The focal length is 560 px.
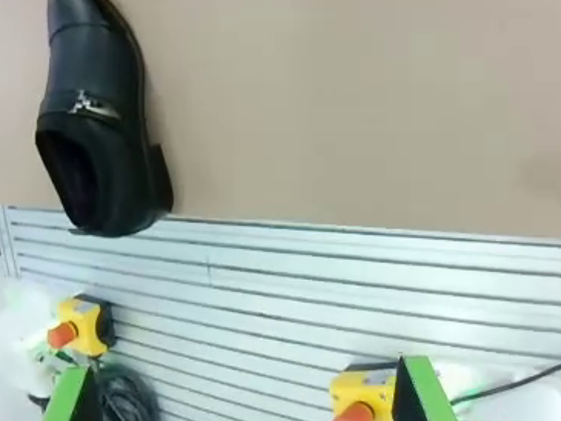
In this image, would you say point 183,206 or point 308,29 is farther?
point 183,206

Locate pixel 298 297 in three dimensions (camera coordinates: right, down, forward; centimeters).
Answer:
(2.3, 10.5, 66.9)

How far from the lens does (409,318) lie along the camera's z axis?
1.963 ft

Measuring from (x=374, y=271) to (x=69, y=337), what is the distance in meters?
0.493

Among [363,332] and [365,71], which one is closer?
[365,71]

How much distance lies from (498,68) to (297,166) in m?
0.183

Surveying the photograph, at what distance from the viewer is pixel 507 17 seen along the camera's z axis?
34.7cm

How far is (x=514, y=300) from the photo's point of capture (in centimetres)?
53.2

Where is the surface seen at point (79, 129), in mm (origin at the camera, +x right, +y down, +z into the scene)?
(-177, -72, 468)

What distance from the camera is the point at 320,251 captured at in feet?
2.089

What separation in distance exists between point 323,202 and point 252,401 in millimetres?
411

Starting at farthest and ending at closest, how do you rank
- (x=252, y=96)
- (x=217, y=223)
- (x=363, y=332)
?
(x=217, y=223) → (x=363, y=332) → (x=252, y=96)

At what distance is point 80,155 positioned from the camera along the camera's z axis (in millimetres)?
483

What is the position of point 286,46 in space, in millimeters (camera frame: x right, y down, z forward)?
(6, -132, 439)

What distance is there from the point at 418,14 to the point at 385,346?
0.384 m

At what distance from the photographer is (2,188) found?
69.9 centimetres

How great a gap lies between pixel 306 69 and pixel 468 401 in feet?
1.242

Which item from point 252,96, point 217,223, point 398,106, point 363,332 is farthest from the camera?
point 217,223

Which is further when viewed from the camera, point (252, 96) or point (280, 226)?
point (280, 226)

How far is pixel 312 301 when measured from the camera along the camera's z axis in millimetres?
660

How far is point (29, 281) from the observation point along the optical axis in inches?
38.21

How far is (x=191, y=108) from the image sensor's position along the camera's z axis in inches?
19.78

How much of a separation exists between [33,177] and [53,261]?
0.306 meters
